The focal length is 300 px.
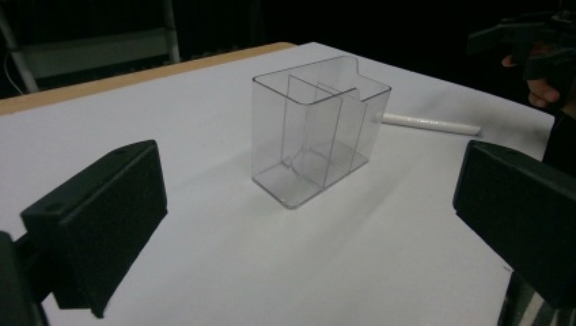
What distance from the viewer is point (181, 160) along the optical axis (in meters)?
0.311

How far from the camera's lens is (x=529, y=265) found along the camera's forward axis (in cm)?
6.9

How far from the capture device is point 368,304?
0.197m

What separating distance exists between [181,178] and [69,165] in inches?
4.45

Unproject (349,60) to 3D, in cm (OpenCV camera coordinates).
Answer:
(6.5, -10.8, 30.9)

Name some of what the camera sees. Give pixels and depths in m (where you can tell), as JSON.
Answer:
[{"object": "white pen", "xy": [429, 124], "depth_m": 0.403}, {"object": "clear plastic organizer", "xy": [318, 129]}]

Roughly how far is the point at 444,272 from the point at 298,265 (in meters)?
0.111

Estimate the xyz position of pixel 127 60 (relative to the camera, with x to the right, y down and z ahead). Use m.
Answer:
(-0.929, -0.593, 1.689)

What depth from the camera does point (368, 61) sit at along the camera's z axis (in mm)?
643

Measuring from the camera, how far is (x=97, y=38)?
4.976 ft

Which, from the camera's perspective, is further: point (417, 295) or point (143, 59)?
point (143, 59)

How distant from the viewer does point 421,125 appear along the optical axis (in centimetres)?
40.5

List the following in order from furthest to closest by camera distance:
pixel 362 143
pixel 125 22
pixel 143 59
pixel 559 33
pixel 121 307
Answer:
pixel 143 59, pixel 125 22, pixel 559 33, pixel 362 143, pixel 121 307

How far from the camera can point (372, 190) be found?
29.5cm

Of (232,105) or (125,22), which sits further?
(125,22)

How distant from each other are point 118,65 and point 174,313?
1858mm

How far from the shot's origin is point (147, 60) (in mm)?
1775

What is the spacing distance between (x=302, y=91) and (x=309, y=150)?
67 mm
